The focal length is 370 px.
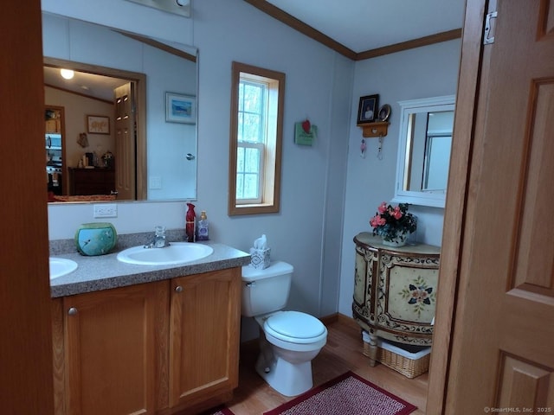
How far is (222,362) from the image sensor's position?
6.80ft

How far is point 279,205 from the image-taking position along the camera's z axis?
9.16ft

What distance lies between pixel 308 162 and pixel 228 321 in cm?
143

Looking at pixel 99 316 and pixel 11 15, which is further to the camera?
pixel 99 316

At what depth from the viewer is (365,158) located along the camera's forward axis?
10.1 ft

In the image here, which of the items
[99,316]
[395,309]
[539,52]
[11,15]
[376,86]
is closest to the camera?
[11,15]

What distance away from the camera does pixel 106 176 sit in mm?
2061

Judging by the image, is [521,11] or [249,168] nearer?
[521,11]

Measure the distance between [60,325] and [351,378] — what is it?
6.01 ft

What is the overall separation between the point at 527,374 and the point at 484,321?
17 cm

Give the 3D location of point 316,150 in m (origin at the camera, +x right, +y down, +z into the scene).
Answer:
(0.32, -0.46, 2.96)

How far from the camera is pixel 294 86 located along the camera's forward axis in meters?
2.76

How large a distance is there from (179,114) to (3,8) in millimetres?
1805

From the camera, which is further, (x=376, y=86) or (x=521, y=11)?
(x=376, y=86)

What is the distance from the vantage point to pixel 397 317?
2.44 m

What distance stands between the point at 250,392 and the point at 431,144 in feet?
6.81

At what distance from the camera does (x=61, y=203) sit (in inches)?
75.7

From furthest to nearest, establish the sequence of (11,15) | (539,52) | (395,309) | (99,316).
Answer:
(395,309) → (99,316) → (539,52) → (11,15)

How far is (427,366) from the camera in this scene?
2.59 metres

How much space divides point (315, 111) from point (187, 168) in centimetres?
118

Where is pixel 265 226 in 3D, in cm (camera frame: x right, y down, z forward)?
(-9, 15, 275)

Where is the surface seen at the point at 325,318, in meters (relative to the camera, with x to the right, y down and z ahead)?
(0.43, 0.98, 3.24)

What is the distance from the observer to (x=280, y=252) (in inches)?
112
